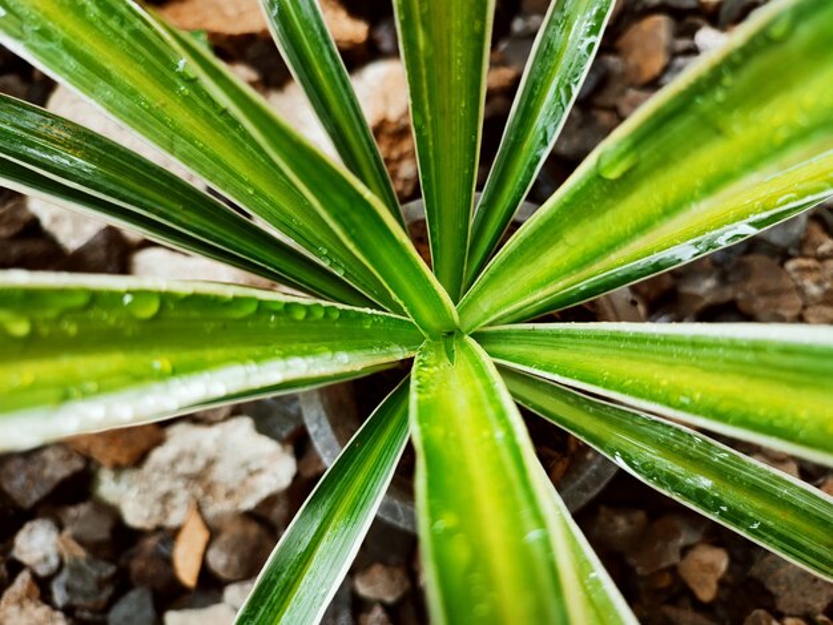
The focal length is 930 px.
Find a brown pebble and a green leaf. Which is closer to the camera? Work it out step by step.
Brown pebble: at (119, 444), depth ≈ 27.0 cm
Green leaf: at (337, 200), depth ≈ 16.7 cm
Depths: 16.7 < 27.0
Answer: green leaf
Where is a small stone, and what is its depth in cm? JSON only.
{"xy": [200, 475], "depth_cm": 27.4}
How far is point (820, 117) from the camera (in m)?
0.15
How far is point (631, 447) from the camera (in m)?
0.20
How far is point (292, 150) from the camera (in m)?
0.16
